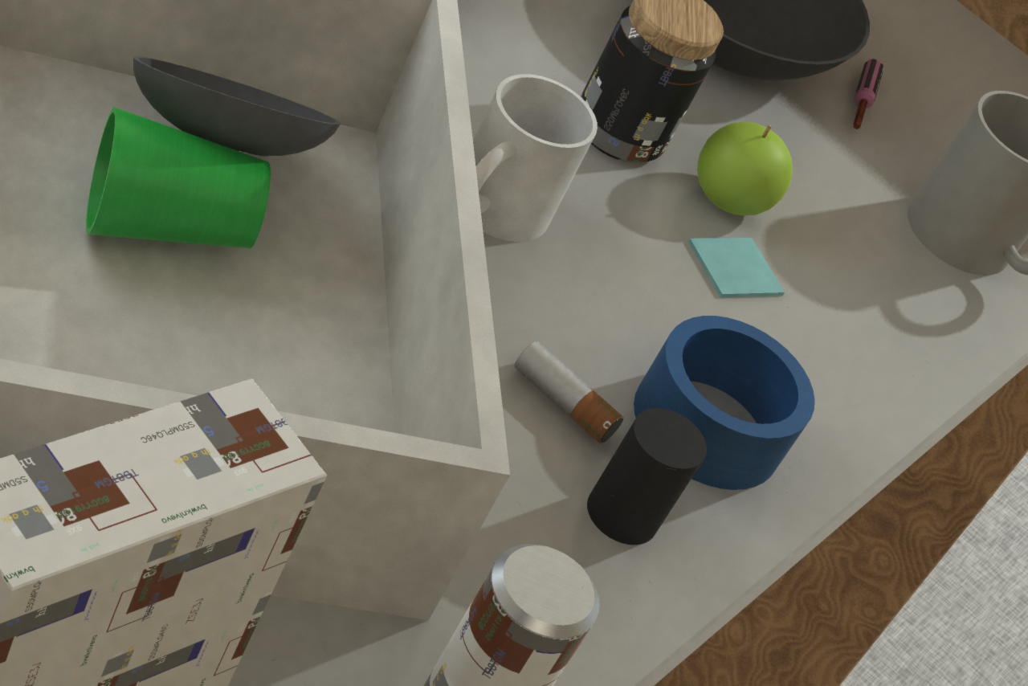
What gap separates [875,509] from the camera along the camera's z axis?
6.668 feet

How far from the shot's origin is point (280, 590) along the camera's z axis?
42.19 inches

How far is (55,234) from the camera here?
3.909 feet

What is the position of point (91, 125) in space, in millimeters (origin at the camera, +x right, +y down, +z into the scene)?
(-254, -131, 1267)

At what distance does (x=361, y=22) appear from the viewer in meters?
1.298

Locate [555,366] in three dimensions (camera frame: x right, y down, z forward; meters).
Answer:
(0.024, 0.014, 1.242)

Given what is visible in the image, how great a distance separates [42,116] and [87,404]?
0.348m

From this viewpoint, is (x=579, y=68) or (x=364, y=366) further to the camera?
(x=579, y=68)

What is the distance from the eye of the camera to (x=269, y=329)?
1.202 m

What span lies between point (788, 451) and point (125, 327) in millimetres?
397

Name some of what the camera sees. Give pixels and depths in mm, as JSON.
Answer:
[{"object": "bowl", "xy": [230, 112], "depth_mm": 1174}, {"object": "mug", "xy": [526, 161], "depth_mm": 1296}]

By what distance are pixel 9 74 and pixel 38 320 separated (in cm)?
20.4

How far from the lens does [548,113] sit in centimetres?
134.8

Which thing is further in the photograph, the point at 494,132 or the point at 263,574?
the point at 494,132

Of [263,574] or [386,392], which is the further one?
[386,392]

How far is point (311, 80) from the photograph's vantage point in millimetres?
1327

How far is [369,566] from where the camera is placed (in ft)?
3.490

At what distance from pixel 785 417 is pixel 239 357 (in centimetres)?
33.3
